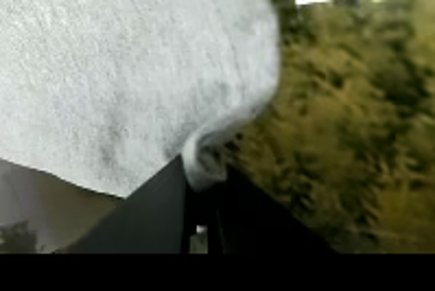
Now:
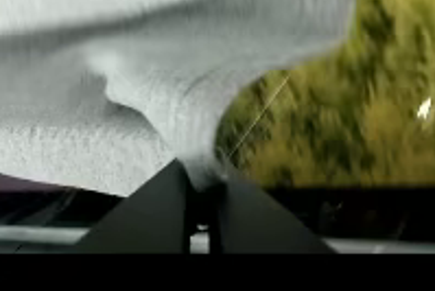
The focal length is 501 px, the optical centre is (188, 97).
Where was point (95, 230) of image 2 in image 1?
on the gripper
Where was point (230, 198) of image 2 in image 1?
on the gripper
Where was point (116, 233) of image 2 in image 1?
on the gripper
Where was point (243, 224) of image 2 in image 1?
on the gripper
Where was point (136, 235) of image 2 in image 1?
on the gripper
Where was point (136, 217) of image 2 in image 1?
on the gripper
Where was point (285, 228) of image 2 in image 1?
on the gripper
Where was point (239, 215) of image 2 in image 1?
on the gripper
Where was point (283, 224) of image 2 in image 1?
on the gripper
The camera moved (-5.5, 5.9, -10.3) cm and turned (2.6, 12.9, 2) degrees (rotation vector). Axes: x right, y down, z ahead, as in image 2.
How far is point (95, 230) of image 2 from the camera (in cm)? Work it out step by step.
Match in image 1: it moves with the camera, so can't triangulate
Depth by eye ≈ 13.1 cm
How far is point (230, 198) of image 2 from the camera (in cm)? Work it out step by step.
Match in image 1: it moves with the camera, so can't triangulate
Depth by eye ≈ 14.6 cm
